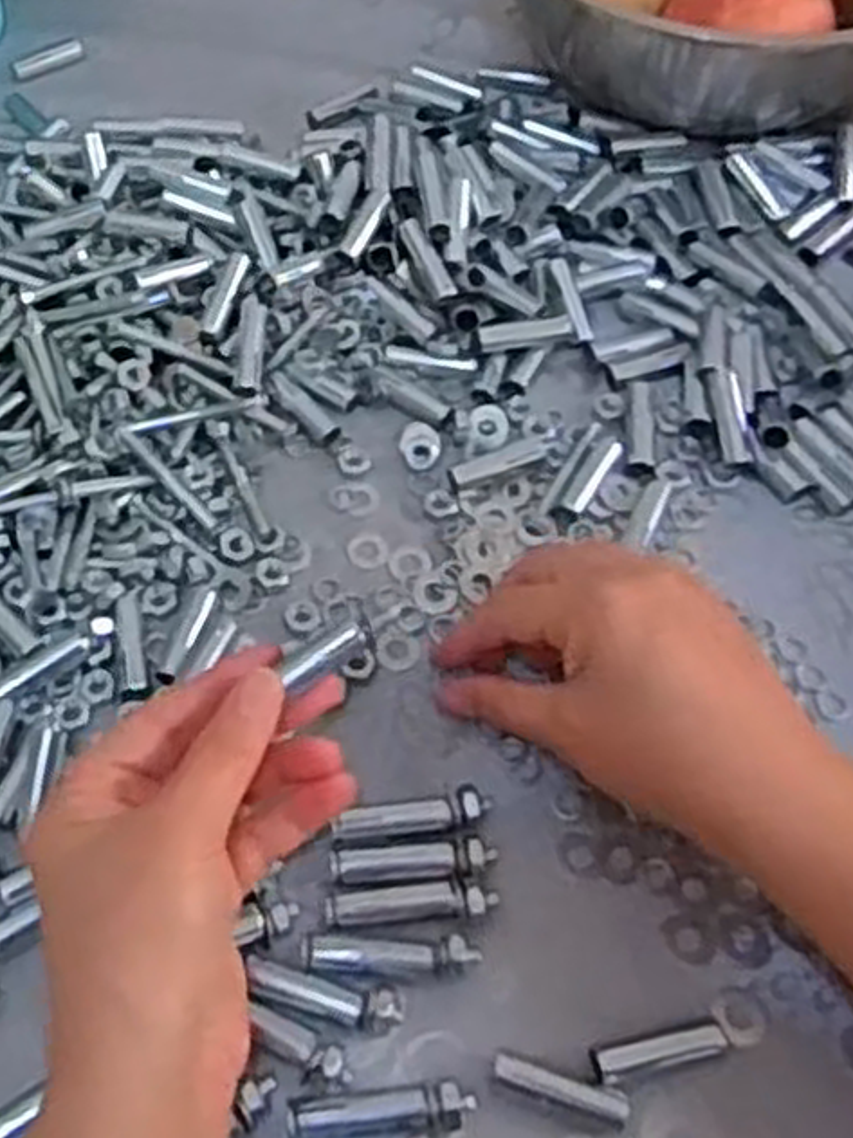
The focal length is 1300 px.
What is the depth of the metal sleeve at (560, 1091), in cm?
38.2
